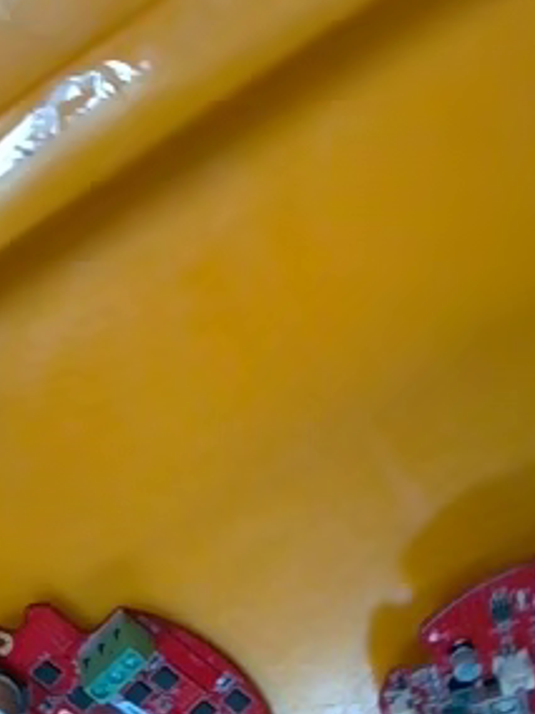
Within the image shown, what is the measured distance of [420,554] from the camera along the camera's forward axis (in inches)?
9.21

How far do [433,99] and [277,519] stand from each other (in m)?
0.099

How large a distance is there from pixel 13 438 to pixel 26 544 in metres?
0.027

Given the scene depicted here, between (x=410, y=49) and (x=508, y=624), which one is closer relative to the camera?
(x=410, y=49)

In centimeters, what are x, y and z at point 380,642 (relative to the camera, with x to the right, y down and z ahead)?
(2.8, 7.1, 24.2)

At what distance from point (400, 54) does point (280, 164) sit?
32 mm

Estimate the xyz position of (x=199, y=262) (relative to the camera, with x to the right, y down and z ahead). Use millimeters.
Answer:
(-14, -20, 208)

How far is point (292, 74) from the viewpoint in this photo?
0.644 ft

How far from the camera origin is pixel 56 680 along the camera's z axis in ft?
0.769

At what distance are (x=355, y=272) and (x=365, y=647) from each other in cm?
9.5

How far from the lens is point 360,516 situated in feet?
0.754

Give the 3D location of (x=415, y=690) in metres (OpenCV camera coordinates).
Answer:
(0.035, 0.079, 0.232)

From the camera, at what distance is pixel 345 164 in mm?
203

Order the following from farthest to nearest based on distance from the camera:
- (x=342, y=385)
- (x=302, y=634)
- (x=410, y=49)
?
(x=302, y=634) > (x=342, y=385) > (x=410, y=49)

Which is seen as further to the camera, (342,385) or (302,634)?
(302,634)

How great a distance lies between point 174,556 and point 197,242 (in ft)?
0.247

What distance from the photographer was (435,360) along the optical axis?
218 millimetres

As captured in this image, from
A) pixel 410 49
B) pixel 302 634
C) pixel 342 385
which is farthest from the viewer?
pixel 302 634

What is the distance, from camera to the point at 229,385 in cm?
21.8

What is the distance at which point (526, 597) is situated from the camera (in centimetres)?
22.1

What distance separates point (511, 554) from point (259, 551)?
60 mm

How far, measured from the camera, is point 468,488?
22.9cm

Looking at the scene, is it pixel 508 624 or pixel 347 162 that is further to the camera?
pixel 508 624
